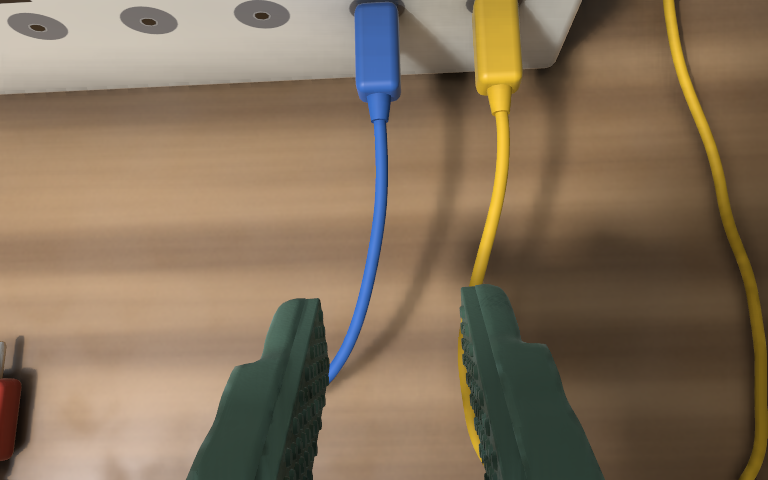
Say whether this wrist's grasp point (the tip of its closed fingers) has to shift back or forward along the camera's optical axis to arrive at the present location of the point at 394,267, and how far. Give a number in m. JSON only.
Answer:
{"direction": "forward", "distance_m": 0.096}

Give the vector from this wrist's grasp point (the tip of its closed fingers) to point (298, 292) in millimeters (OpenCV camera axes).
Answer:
(-35, -1, 96)

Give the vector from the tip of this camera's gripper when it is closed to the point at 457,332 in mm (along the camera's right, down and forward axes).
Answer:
(25, 13, 90)

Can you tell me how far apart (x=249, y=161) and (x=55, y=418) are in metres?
0.12

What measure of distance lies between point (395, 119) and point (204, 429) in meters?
0.14

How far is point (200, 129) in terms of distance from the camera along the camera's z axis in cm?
27.3

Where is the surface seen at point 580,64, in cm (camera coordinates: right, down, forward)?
(7.9, -7.0, 26.9)

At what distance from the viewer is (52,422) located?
0.26 meters

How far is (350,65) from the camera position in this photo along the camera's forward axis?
25.9 centimetres

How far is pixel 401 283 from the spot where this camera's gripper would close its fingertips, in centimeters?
9.5

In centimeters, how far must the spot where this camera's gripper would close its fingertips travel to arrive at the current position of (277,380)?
4.4

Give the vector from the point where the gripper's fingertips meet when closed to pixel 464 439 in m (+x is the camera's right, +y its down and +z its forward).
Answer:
(0.027, 0.052, 0.083)

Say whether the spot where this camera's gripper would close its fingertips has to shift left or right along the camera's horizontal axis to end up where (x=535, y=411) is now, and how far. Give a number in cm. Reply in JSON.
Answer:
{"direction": "right", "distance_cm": 2.2}

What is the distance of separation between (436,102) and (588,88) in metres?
0.06

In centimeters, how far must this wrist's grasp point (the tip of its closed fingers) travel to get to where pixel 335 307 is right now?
9.7

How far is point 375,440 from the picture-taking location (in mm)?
247

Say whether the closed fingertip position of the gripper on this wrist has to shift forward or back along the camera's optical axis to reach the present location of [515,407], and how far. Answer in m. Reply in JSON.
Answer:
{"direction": "back", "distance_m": 0.052}

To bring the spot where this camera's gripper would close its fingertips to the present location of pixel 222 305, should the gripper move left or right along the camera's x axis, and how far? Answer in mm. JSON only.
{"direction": "left", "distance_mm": 65}

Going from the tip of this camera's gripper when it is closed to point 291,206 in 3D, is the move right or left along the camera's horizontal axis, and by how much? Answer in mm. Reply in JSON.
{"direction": "left", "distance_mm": 39}

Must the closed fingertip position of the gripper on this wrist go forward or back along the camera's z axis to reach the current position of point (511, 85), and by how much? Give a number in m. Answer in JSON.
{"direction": "forward", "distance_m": 0.046}
